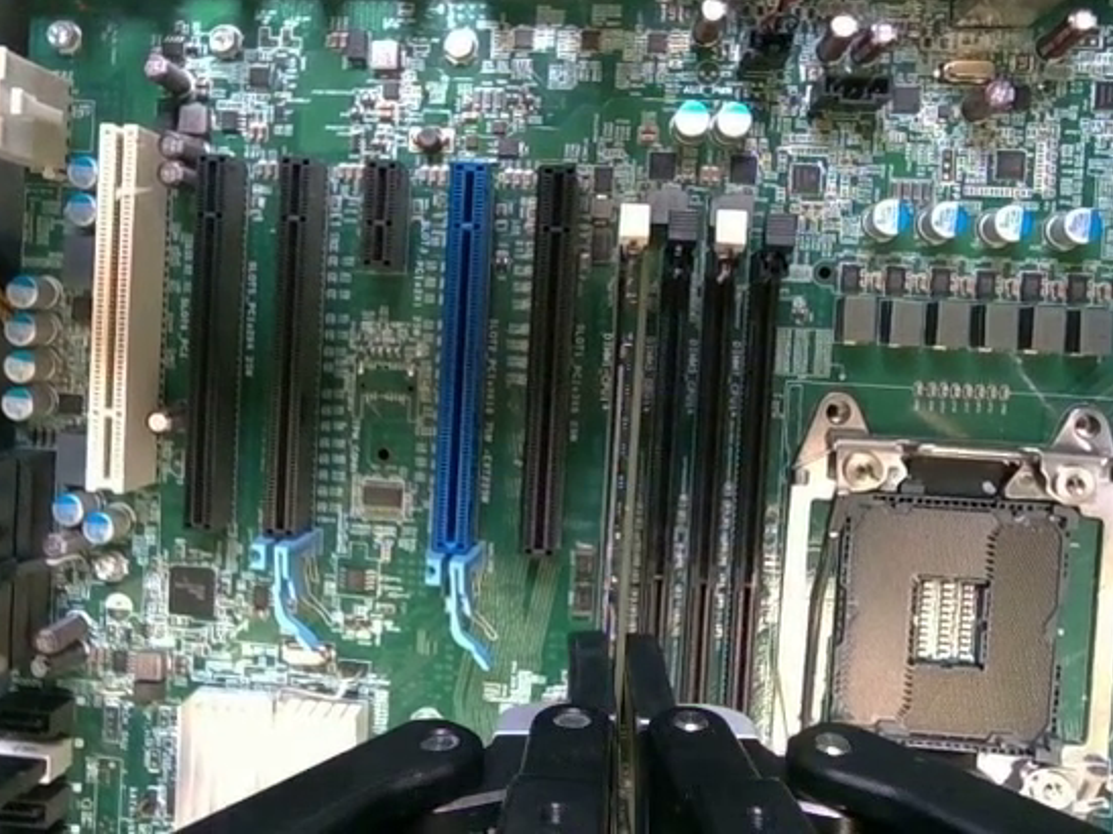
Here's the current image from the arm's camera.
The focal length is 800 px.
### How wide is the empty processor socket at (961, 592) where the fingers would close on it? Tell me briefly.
Something like 0.049 metres.

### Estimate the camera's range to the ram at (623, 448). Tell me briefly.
Roughly 0.190 metres.

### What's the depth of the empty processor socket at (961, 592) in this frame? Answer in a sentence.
It's roughly 0.185 metres from the lens.

